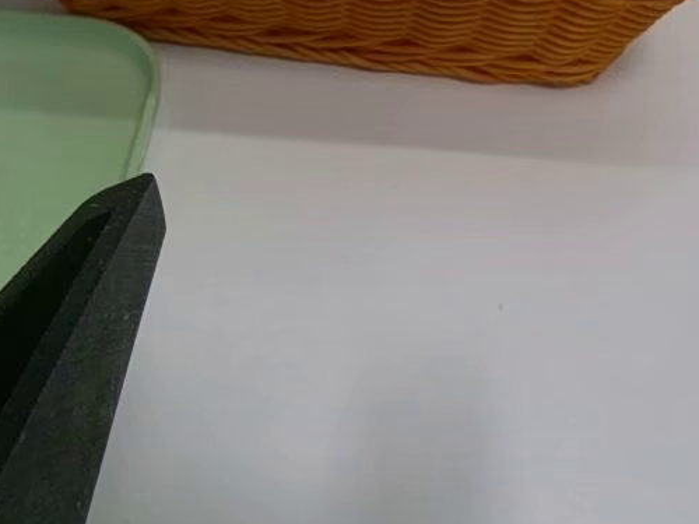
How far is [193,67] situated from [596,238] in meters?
0.174

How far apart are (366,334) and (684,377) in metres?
0.107

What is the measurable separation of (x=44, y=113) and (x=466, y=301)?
0.567 ft

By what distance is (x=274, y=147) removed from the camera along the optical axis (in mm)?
350

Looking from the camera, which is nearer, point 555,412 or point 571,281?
point 555,412

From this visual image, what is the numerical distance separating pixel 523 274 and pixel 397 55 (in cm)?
10.9

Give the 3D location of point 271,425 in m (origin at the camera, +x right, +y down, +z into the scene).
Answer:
(-0.023, 0.049, 0.279)

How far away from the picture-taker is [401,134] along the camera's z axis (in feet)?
1.175

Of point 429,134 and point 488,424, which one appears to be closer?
point 488,424

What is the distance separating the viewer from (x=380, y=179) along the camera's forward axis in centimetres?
34.3

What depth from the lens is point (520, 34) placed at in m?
0.341

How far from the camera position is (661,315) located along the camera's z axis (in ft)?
1.023

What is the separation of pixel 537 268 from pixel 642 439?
0.071 m

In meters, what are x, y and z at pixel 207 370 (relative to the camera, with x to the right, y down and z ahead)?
(-0.044, 0.034, 0.290)

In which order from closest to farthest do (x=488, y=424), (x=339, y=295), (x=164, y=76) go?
(x=488, y=424)
(x=339, y=295)
(x=164, y=76)

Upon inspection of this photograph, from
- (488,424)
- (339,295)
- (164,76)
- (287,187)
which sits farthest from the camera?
(164,76)

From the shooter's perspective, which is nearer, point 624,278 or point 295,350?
point 295,350

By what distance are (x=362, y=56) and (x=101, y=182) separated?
0.378 ft

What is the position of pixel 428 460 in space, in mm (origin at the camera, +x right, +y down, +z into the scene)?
(24, 60, 274)

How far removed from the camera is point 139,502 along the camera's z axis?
26.3 cm

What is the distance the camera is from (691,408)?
11.40 inches

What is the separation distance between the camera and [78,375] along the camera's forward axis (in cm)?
9.8

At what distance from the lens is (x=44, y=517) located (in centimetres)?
8.8
